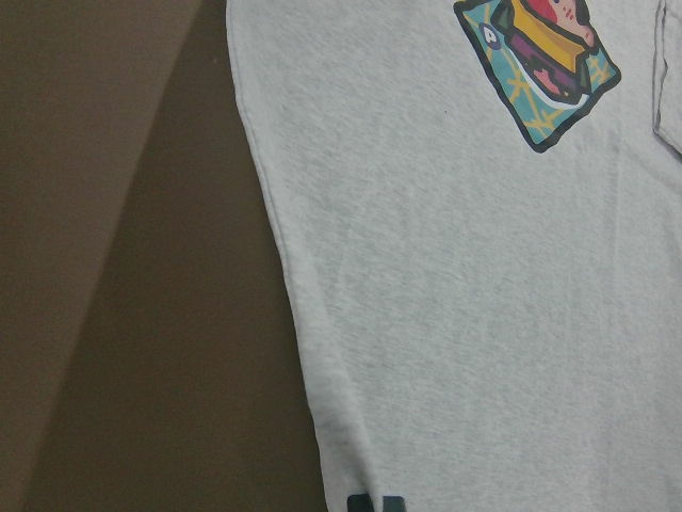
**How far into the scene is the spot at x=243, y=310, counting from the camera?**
0.25 metres

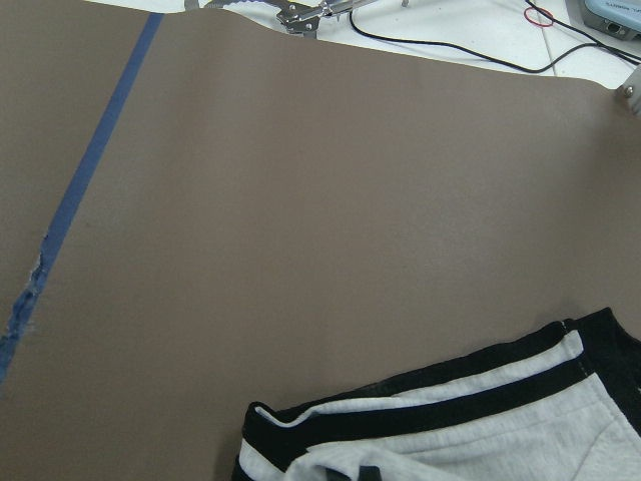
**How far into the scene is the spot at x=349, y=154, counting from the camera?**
0.30 metres

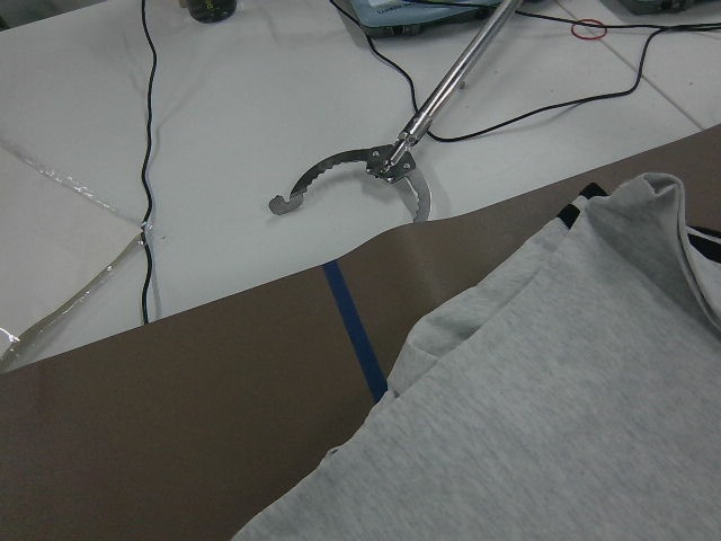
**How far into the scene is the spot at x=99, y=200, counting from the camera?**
0.55 metres

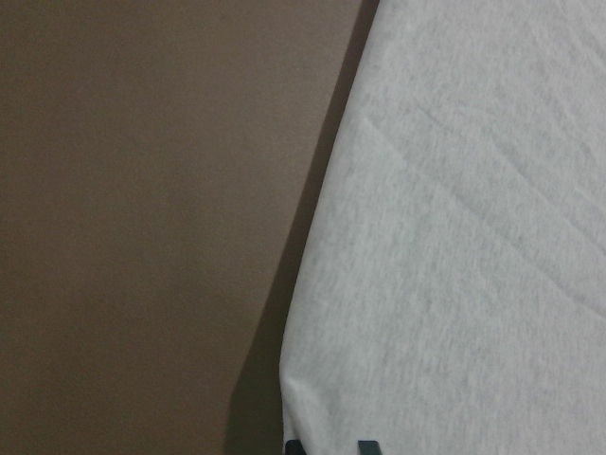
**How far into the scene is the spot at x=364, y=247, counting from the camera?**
0.18 metres

